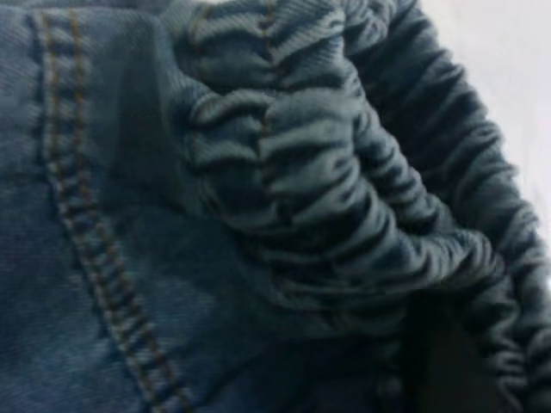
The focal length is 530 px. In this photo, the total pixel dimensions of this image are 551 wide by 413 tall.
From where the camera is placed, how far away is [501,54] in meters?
0.406

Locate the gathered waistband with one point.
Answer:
(345, 198)
